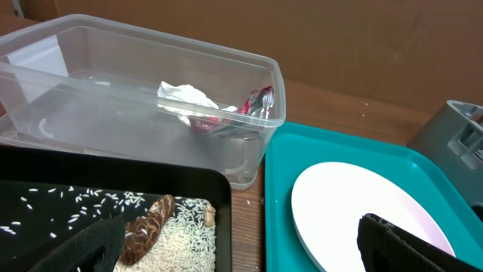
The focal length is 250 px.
Please say if the teal tray located at (304, 146) is on the left or right of the tool.
(A) left
(B) right
(B)
Please say if the rice located at (182, 252) is on the left or right of the tool.
(A) right
(B) left
(B)
Please say if the black tray located at (35, 166) is on the left or right of the tool.
(A) left
(B) right
(A)
Give the depth of the black tray located at (35, 166) relative to the camera.
(A) 39cm
(B) 24cm
(B)
If I want the jaws centered on the rice located at (182, 252) vertically in the wrist view, how far up or down do I go?
(A) 12cm up
(B) 12cm down
(B)
How far should I advance the hand so its fingertips are level with the teal tray located at (304, 146)?
(A) 47cm
(B) 17cm
(C) 10cm
(D) 28cm
(D)
